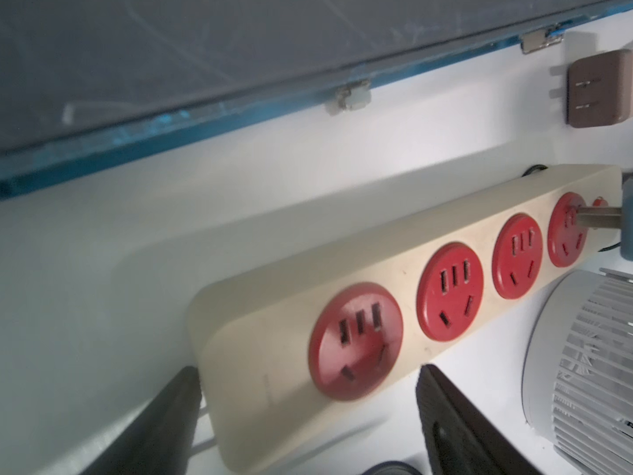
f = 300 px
Please report the left/right offset of the pink plug adapter seen at 602,87 from the gripper. 183 millimeters to the right
Estimate the vertical offset, in the tool frame, from the end-effector axis to the pink plug adapter seen at 602,87. 68 millimeters up
If I'm looking through this camera, how far away is the pink plug adapter seen at 602,87? 184 millimeters
